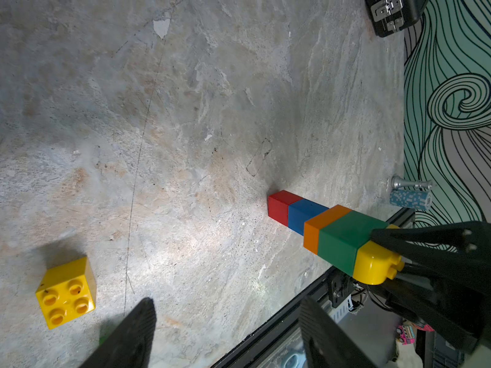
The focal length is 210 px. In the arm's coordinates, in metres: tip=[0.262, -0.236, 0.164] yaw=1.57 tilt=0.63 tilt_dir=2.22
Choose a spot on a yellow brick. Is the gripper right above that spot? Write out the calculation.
Yellow brick: at (66, 292)
Going straight down, the gripper lands at: (155, 223)
Error right in the image ≈ -0.077 m
Error up in the image ≈ -0.032 m
Image right, in the arm's axes = (cos(yaw), sin(yaw)) = (cos(1.57), sin(1.57)) = (0.001, 1.000)
Image up, in the arm's axes = (-sin(yaw), cos(yaw)) = (-1.000, 0.001)
Move = error right * image right + error up * image up = -0.077 * (0.001, 1.000) + (-0.032) * (-1.000, 0.001) = (0.032, -0.077) m
Target = tip + move = (0.262, -0.236) + (0.032, -0.077) = (0.294, -0.313) m
Length of the move = sqrt(0.032^2 + (-0.077)^2) = 0.083 m
Lined up (within 0.02 m)? 0.083 >= 0.02, so no
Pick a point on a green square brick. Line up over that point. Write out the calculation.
Green square brick: at (344, 235)
Going straight down, the gripper lands at: (155, 223)
Error right in the image ≈ 0.158 m
Error up in the image ≈ -0.006 m
Image right, in the arm's axes = (cos(yaw), sin(yaw)) = (cos(1.57), sin(1.57)) = (0.001, 1.000)
Image up, in the arm's axes = (-sin(yaw), cos(yaw)) = (-1.000, 0.001)
Move = error right * image right + error up * image up = 0.158 * (0.001, 1.000) + (-0.006) * (-1.000, 0.001) = (0.006, 0.158) m
Target = tip + move = (0.262, -0.236) + (0.006, 0.158) = (0.268, -0.078) m
Length of the move = sqrt(0.006^2 + 0.158^2) = 0.158 m
Lined up to begin with (within 0.02 m)? 0.158 >= 0.02, so no
